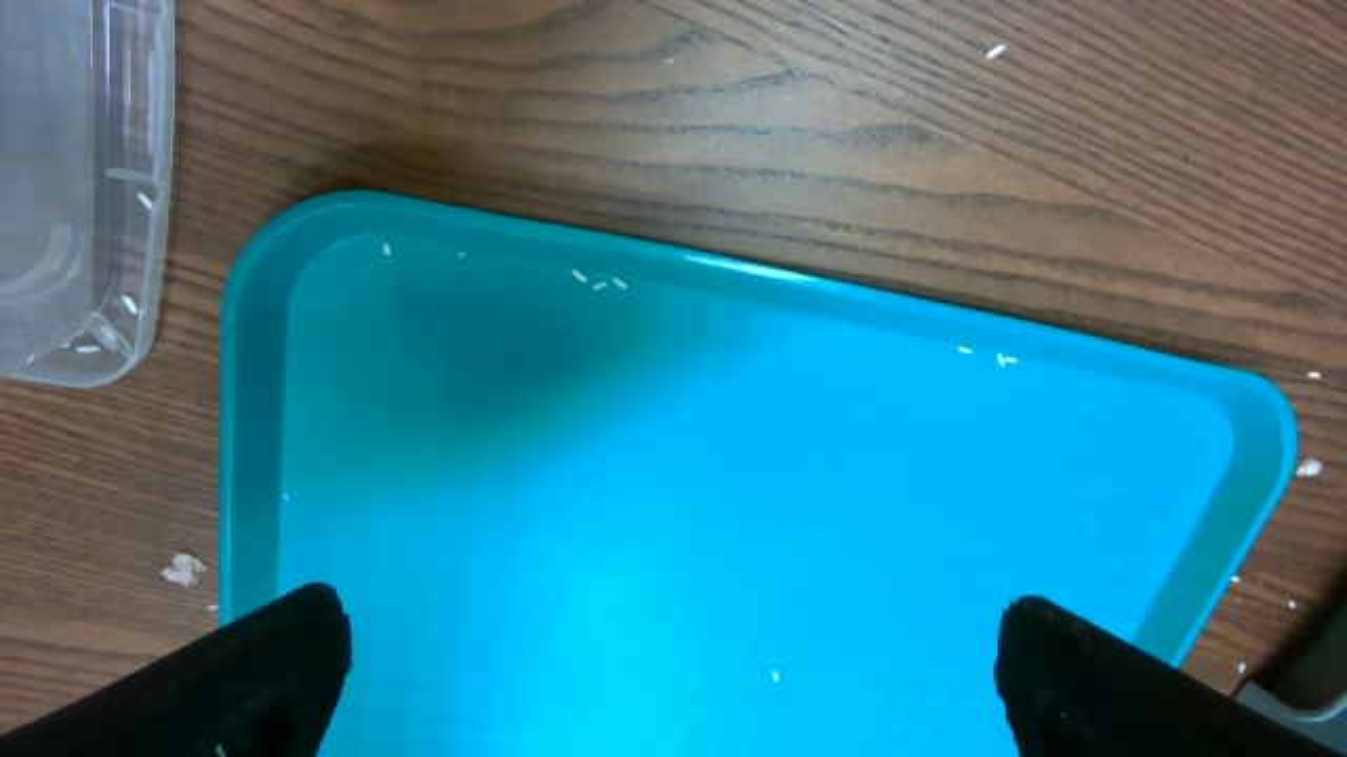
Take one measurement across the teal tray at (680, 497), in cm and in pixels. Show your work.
Actual span ≈ 41.8 cm
Edges: (222, 475), (1289, 475)
Apparent span = 1289 - 222 = 1067 px
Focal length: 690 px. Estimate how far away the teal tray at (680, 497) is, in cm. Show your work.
Depth = focal length · actual span / apparent span = 690 · 41.8 / 1067 = 27.0 cm
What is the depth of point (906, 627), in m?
0.306
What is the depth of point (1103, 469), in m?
0.288
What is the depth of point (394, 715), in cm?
29.7
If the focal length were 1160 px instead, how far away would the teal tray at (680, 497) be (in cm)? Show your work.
Depth = focal length · actual span / apparent span = 1160 · 41.8 / 1067 = 45.4 cm
